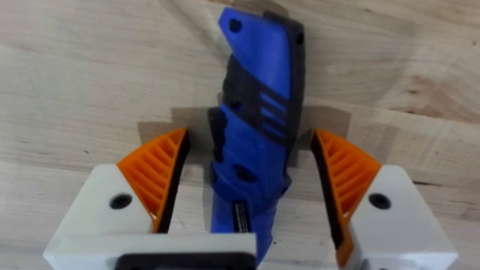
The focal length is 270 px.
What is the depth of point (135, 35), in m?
0.170
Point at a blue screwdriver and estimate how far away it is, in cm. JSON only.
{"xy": [255, 119], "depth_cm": 15.7}
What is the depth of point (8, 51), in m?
0.172
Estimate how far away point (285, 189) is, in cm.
20.2
